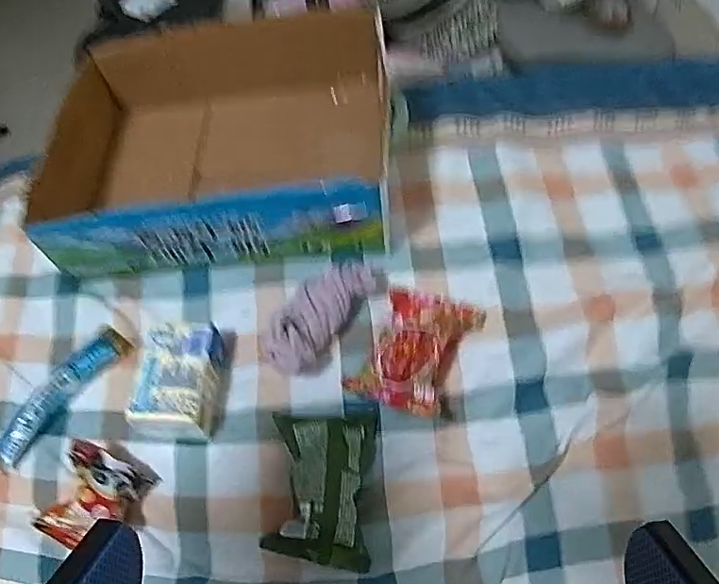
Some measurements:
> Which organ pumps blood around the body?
The heart
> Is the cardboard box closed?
No, the cardboard box is open.
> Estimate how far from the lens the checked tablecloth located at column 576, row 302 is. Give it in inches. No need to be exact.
21 inches.
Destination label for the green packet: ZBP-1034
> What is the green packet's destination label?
The green packet's destination label is ZBP-1034.
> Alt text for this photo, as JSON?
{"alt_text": "An open cardboard box and several small packets on a checked cloth"}
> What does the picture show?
An open cardboard box sits on a checked cloth, with colourful packets, a small carton and a bundled purple item in front of it.
